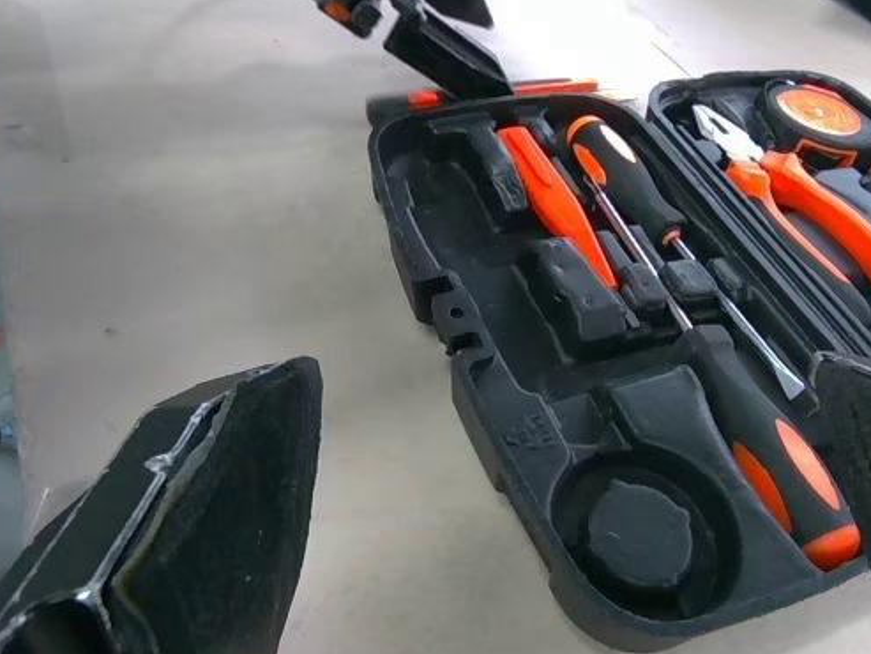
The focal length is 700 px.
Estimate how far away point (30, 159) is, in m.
0.308
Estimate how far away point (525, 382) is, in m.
0.249
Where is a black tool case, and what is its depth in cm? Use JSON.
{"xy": [582, 405], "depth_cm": 24.1}
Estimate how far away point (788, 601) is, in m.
0.195
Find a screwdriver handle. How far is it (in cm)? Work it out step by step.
Position in the image: (781, 463)
Edge pixels: (740, 466), (795, 427)
Span in the image = √((795 - 740)² + (466 - 427)²) = 67 px
Physical span ≈ 2.3 cm
Depth = focal length · physical span / span in the image = 700 · 2.3 / 67 = 24.0 cm
